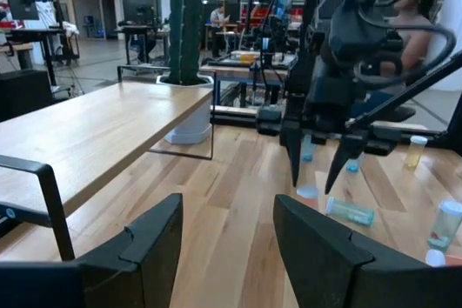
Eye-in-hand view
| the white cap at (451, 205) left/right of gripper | Right. |
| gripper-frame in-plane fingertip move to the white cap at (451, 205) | 0.288 metres to the right and 0.116 metres down. |
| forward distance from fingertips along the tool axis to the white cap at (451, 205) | 0.207 metres. |
